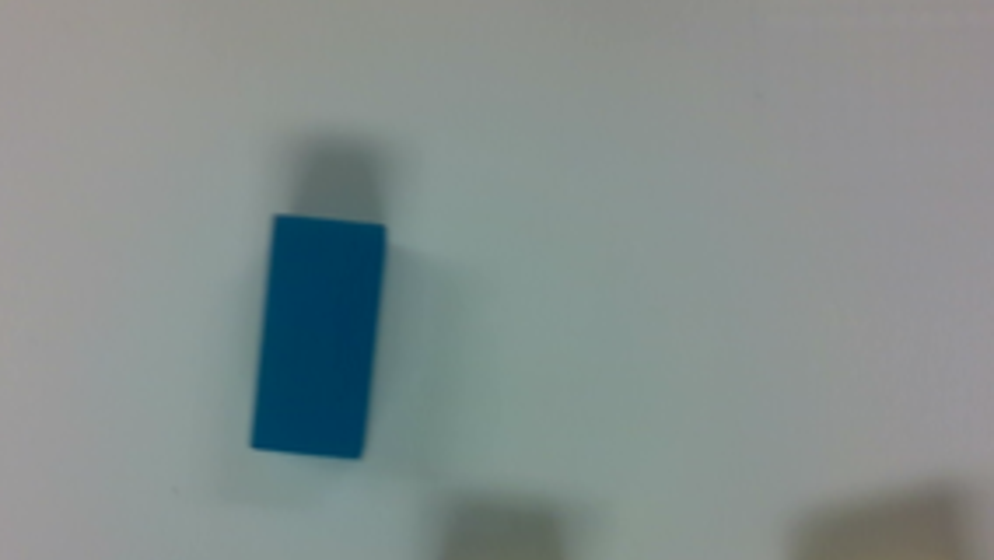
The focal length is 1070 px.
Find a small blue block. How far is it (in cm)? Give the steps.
Position in the image: (327, 264)
Opposite edges: (307, 454), (331, 220)
Size in pixels = sqrt((331 - 307)**2 + (454 - 220)**2) = 235 px
Physical size ~ 5.9 cm
Distance from the camera = focal length * physical size / size in pixels = 1070 * 5.9 / 235 = 26.9 cm
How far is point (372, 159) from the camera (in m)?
0.296
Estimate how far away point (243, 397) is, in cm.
29.8
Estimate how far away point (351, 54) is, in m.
0.295
